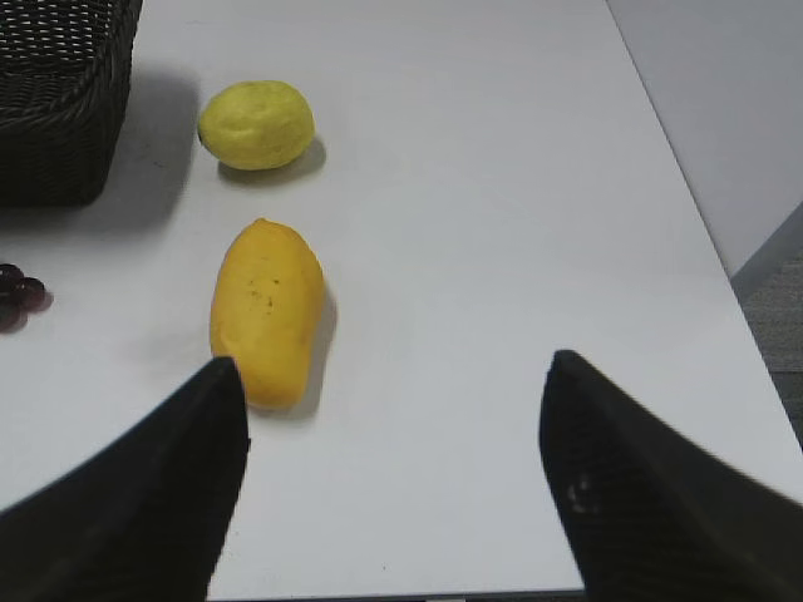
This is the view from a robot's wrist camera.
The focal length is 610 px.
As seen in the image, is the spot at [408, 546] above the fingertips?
no
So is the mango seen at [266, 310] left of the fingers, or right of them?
left
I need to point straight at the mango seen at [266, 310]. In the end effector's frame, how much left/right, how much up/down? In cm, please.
6.6 left, then 7.6 down
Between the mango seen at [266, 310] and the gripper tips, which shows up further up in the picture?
the mango seen at [266, 310]
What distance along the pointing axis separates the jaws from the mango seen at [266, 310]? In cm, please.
18.9
